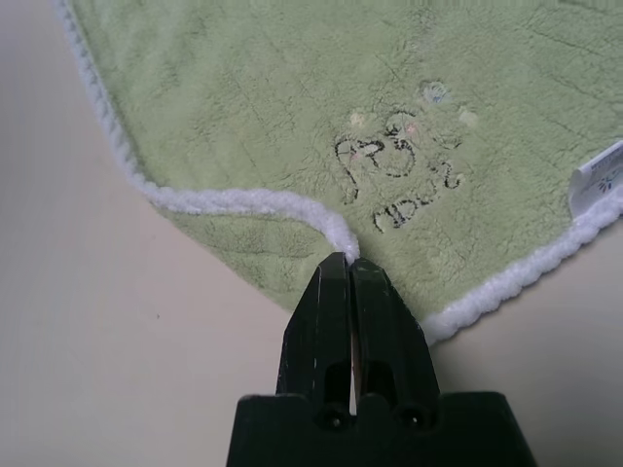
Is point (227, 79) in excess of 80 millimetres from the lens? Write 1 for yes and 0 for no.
1
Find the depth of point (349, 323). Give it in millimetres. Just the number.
93
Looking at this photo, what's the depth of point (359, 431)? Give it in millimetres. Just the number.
63
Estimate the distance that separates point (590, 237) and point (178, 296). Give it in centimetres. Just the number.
15.8
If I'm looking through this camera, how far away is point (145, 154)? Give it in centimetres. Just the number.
17.4
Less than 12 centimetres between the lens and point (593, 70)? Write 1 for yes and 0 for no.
0
